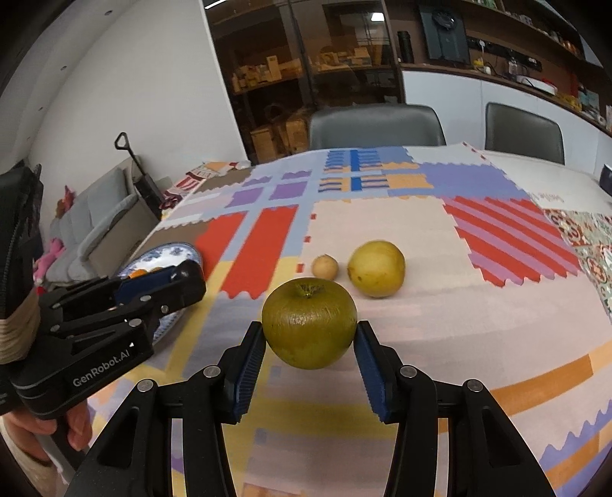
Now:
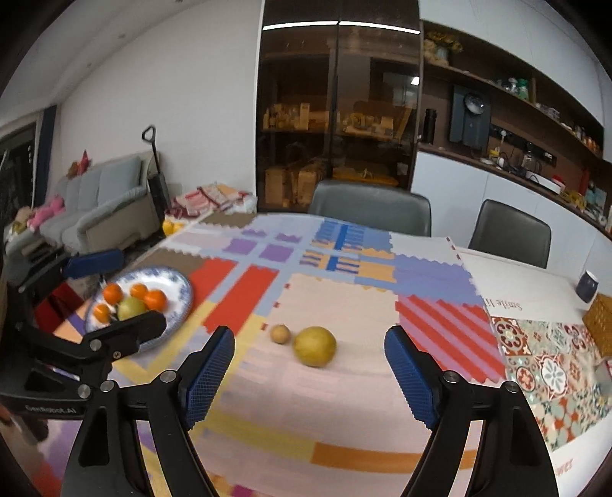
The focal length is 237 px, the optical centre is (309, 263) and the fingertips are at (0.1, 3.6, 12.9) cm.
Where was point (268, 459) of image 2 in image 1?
[358, 451]
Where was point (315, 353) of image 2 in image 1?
[385, 274]
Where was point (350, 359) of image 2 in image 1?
[422, 278]
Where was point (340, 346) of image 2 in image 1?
[404, 265]
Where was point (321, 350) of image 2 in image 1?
[391, 267]
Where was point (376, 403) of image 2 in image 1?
[473, 325]
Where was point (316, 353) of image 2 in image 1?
[386, 273]
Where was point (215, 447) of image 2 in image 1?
[279, 454]
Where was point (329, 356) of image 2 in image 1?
[400, 276]
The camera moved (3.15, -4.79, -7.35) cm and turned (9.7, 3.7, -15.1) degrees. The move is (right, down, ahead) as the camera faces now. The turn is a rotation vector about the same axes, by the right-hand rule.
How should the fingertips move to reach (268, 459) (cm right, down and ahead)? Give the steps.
Same point in image 1: (358, 451)
Lens distortion: too large to triangulate
Depth by eye ≈ 16.7 cm
Right of the camera ≈ -4.0 cm
Down from the camera ≈ 18.9 cm
From the fingertips = (right, down, depth) − fingertips = (-4.0, 18.9, 16.7) − (0.1, 3.6, 12.9) = (-4.1, 15.3, 3.8) cm
Between the fingers? no
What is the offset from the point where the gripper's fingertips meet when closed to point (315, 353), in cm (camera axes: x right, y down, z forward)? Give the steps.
Same point in image 1: (385, 274)
Lens distortion: small
With the camera's turn undone = (385, 274) rotated by (-9.7, -3.7, 15.1) degrees = (360, 332)
Parallax in x = 360 − 315 = 45 px
Pixels from centre = 360 − 309 = 51 px
Depth = (focal length × move right − pixels from centre × move ahead) / parallax = (237 × 3.15 − 51 × (-7.35)) / 45 = (746.55 − (-374.85)) / 45 = 1121.4 / 45 = 24.9 cm
Right of the camera ≈ 0.7 cm
Down from the camera ≈ 10.0 cm
From the fingertips = (right, down, depth) − fingertips = (0.7, 10.0, 24.9) − (0.1, 3.6, 12.9) = (0.6, 6.4, 12.0) cm
Between the fingers? no
